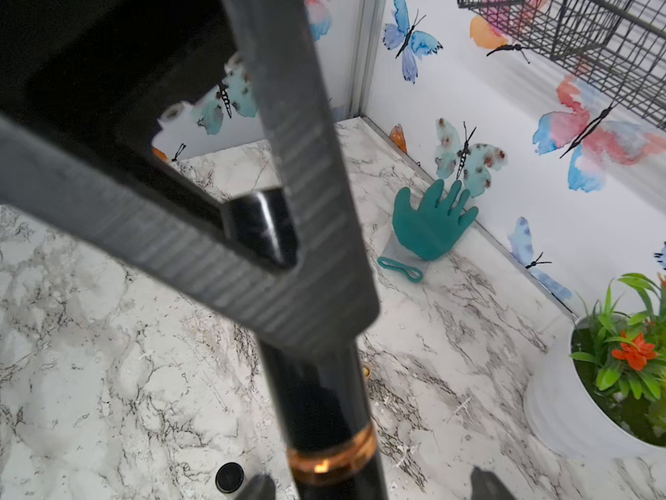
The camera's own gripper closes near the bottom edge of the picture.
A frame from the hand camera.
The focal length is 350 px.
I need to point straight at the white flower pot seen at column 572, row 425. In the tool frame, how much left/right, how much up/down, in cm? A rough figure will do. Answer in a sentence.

Aligning the claw with the white flower pot seen at column 572, row 425 in the gripper's own frame takes 19 centimeters to the right and 16 centimeters down.

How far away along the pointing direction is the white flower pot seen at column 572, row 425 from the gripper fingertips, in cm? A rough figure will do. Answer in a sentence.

To be level with the white flower pot seen at column 572, row 425, the gripper must still advance 18 centimeters.

